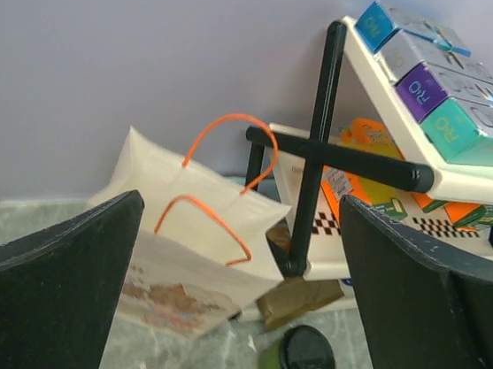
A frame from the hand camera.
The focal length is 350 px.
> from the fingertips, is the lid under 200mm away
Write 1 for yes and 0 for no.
0
